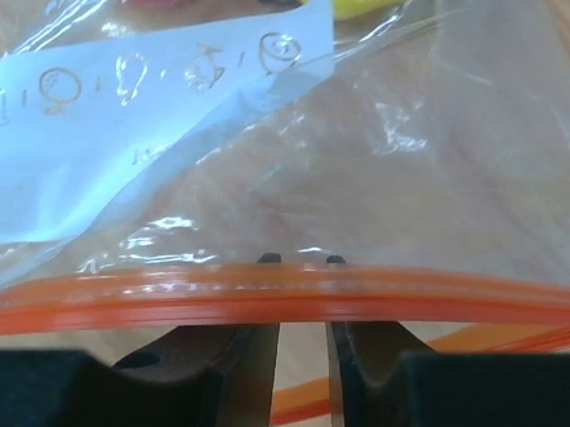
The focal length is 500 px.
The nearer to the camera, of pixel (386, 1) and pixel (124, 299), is pixel (124, 299).
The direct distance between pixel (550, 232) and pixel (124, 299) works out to 19.4 centimeters.
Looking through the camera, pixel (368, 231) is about 22.9 centimeters away.
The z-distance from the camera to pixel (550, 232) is 22.1 centimeters.
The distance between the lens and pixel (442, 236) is 22.2 centimeters.
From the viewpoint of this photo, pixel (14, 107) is 24.9 centimeters away.
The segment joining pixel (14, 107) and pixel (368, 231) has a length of 17.9 centimeters.
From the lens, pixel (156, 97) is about 24.0 centimeters away.
